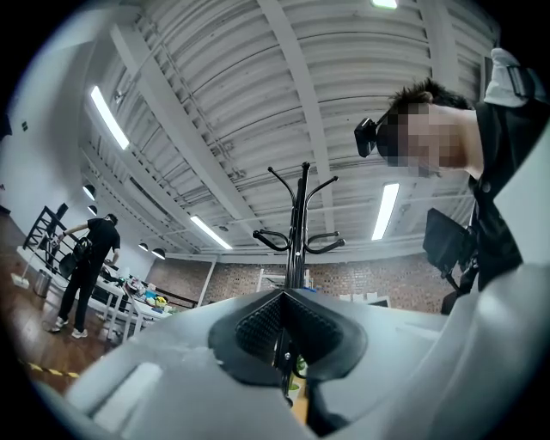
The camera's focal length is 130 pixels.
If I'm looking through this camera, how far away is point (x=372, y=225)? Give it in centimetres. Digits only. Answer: 251.8
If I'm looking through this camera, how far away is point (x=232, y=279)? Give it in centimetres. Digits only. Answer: 337.6
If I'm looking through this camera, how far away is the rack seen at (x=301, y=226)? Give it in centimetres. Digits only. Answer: 37.3
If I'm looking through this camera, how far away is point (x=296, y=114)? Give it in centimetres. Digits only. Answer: 125.4
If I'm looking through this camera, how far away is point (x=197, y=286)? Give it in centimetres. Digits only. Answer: 350.7
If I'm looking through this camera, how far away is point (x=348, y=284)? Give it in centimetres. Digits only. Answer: 239.9
